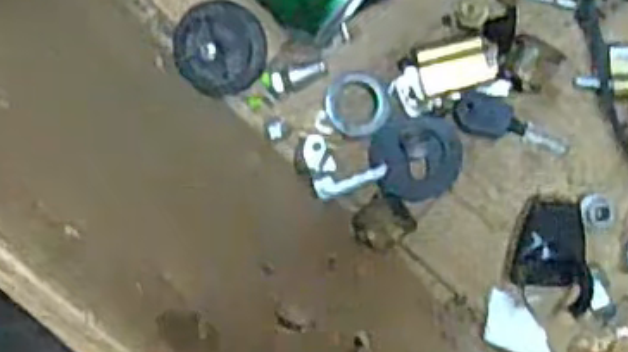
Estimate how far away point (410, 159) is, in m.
0.537
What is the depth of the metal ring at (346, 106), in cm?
53.3
